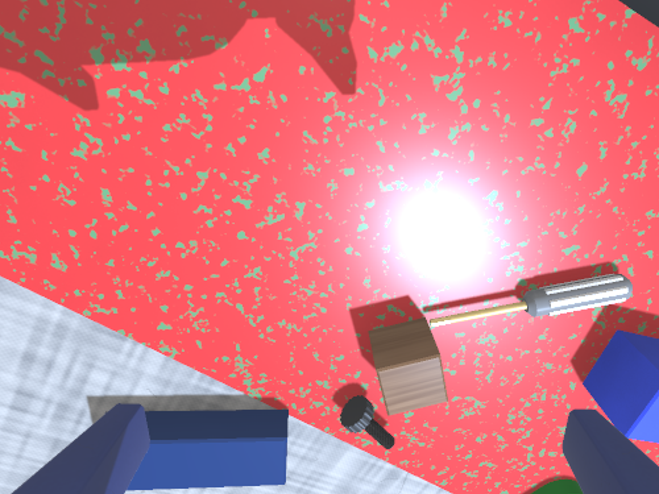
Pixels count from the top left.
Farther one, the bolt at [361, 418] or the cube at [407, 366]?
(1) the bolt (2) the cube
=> (1) the bolt
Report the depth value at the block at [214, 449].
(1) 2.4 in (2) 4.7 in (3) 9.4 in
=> (3) 9.4 in
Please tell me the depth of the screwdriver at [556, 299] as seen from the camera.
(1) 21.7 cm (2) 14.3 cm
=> (1) 21.7 cm
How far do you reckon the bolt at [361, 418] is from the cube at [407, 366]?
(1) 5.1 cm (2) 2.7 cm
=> (1) 5.1 cm
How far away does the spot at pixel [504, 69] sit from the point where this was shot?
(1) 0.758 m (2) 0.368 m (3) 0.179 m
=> (3) 0.179 m
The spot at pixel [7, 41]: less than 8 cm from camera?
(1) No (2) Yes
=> (1) No
